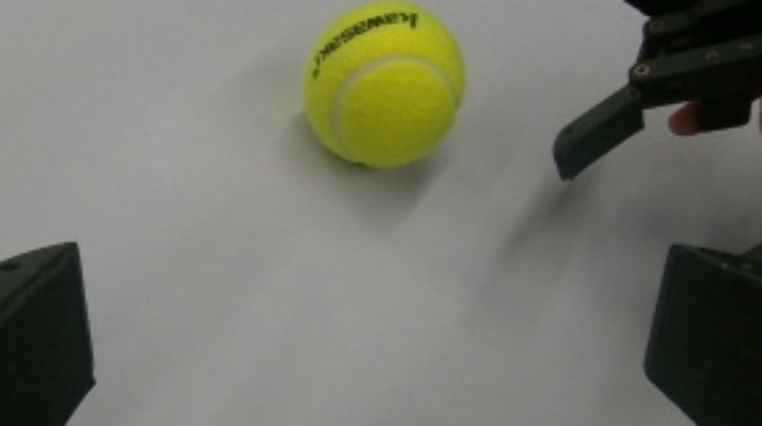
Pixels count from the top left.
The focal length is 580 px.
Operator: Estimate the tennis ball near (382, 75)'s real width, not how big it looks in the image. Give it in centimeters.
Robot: 6.2 cm.
